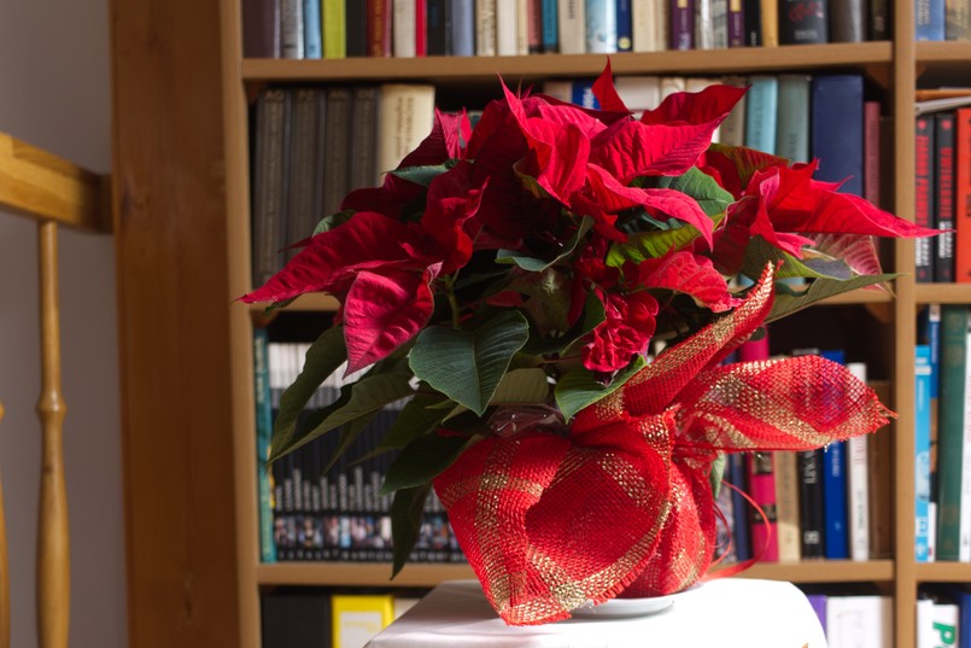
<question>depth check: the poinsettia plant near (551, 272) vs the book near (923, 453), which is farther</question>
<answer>The book</answer>
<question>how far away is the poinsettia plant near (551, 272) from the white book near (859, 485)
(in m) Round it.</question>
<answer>0.7 m</answer>
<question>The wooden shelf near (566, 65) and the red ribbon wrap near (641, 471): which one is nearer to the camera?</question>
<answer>The red ribbon wrap</answer>
